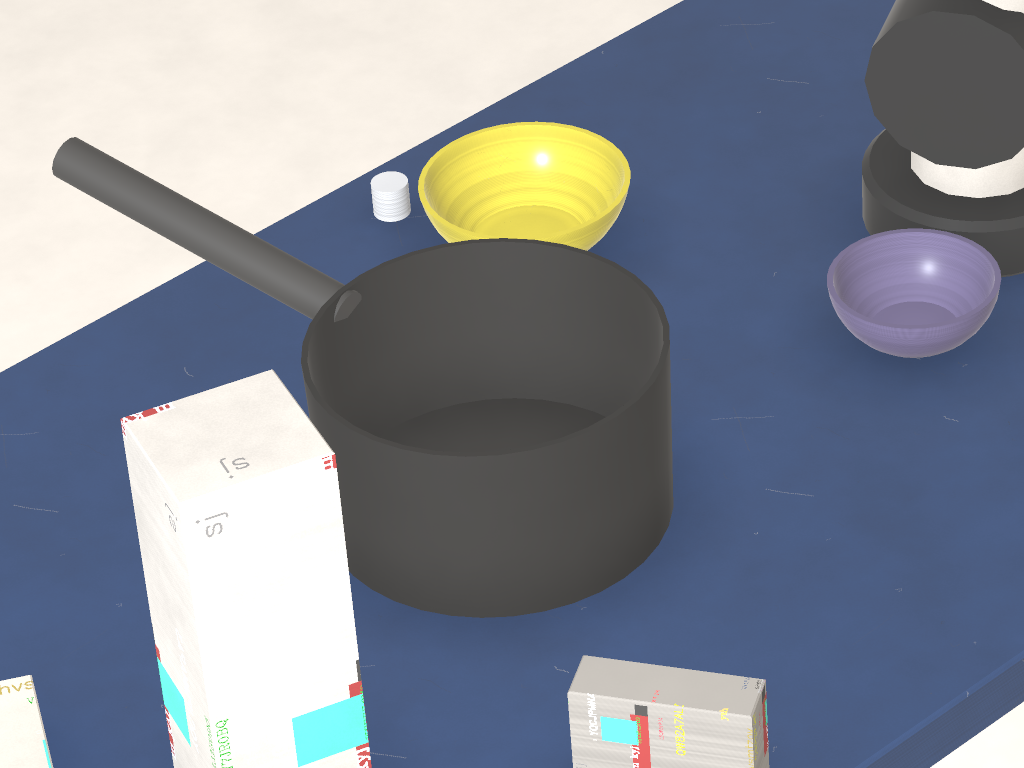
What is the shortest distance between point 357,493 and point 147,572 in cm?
16.0

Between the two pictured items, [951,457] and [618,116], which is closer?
[951,457]

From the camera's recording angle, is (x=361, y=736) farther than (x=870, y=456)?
No

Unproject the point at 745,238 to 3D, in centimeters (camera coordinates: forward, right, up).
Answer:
(213.8, 12.0, 7.4)

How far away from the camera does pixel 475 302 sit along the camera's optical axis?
78.82 inches

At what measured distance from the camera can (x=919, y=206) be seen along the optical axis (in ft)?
6.852

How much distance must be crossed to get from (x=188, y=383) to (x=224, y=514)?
15.45 inches

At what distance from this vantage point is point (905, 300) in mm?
2077

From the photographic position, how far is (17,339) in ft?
10.441

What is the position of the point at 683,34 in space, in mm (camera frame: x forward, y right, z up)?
(2300, 94, 192)

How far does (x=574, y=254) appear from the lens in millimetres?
1973

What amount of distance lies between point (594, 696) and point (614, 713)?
0.45 inches

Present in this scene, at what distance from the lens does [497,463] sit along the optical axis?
185.2 cm

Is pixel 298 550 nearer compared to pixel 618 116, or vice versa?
pixel 298 550

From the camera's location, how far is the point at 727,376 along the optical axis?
80.46 inches

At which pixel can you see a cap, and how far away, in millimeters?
(390, 196), 2161 millimeters

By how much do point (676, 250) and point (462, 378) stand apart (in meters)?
0.166

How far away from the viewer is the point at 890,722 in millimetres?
1831
